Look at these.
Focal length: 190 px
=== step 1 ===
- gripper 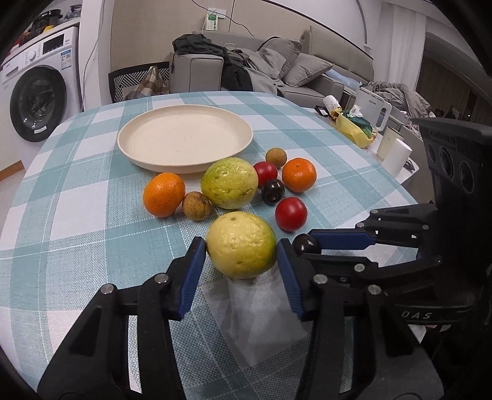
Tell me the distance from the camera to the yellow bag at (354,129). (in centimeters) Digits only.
58
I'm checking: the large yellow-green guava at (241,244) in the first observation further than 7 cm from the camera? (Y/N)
Y.
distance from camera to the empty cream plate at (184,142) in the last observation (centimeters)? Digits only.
26
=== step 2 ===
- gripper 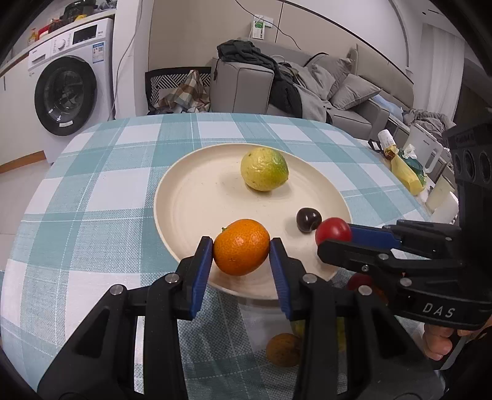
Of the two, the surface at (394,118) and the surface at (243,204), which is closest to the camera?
surface at (243,204)
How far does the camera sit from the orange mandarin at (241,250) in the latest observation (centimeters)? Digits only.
11
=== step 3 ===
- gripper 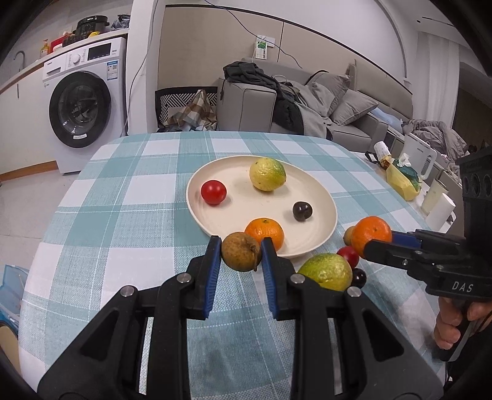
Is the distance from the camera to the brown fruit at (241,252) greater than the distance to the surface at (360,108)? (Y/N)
N.
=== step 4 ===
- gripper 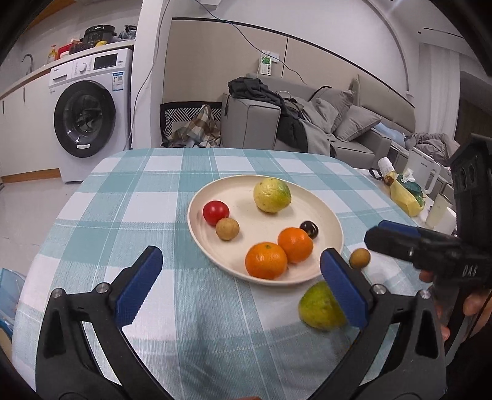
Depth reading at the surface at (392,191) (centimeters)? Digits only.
55
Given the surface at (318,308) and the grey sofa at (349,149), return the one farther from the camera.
grey sofa at (349,149)
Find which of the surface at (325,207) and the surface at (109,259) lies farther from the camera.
surface at (325,207)
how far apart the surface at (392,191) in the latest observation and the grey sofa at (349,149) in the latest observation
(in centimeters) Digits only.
74
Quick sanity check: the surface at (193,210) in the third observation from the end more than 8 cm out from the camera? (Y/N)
Y.
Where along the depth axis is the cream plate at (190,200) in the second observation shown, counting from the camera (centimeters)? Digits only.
19
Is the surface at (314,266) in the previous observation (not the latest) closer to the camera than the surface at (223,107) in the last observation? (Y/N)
Y.
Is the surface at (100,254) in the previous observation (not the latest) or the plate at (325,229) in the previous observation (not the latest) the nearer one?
surface at (100,254) in the previous observation (not the latest)
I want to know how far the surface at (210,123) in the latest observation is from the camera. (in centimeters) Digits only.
154
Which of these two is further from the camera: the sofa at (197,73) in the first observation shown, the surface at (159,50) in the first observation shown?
surface at (159,50) in the first observation shown
